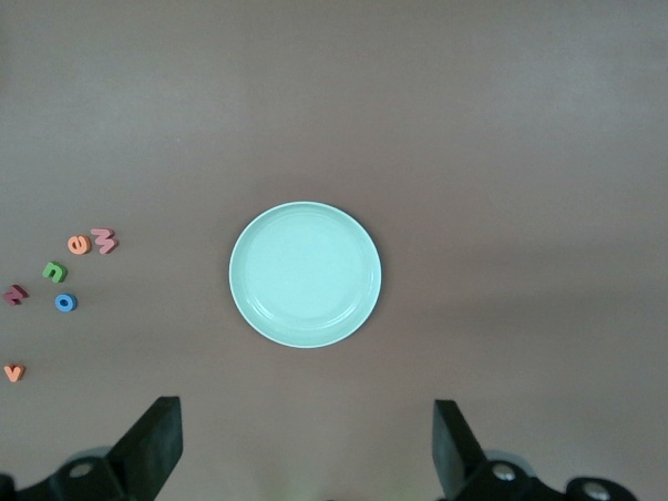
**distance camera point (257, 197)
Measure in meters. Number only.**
0.565

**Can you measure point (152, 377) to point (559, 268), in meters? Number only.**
0.594

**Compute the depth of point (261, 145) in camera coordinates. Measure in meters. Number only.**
0.552

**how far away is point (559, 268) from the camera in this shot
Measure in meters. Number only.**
0.575

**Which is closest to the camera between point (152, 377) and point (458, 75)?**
point (458, 75)

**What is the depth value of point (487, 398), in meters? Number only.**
0.614

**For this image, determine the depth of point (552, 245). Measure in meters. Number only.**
0.568

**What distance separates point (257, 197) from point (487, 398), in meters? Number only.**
0.433

